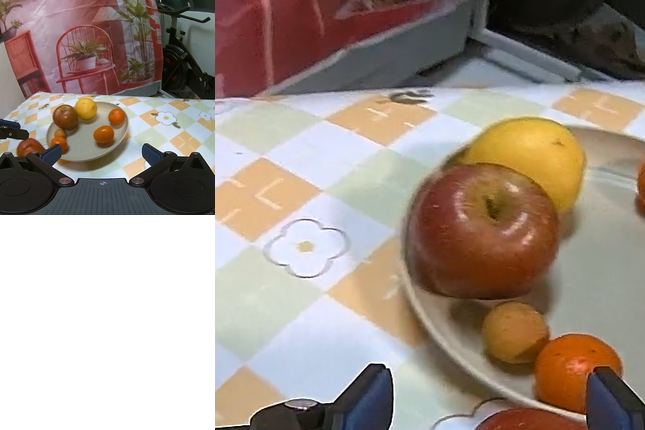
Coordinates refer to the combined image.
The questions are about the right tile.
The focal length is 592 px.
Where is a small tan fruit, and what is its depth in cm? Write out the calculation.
Location: (515, 331)
Edge pixels: (494, 362), (530, 306)
Apparent size = sqrt((530 - 494)**2 + (362 - 306)**2) = 67 px
Physical size ~ 2.8 cm
Depth = focal length * physical size / apparent size = 592 * 2.8 / 67 = 24.7 cm
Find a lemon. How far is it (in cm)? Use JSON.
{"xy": [530, 164], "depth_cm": 28.4}
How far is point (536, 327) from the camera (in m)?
0.25
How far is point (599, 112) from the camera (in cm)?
41.8
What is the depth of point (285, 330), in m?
0.26
